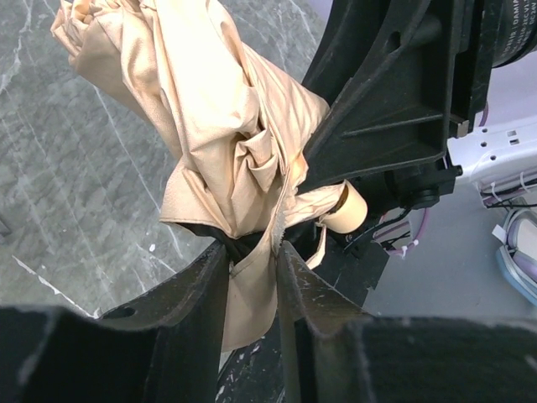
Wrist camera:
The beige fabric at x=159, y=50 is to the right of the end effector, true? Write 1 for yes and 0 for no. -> 0
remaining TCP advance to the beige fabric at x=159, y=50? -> about 2.5 centimetres
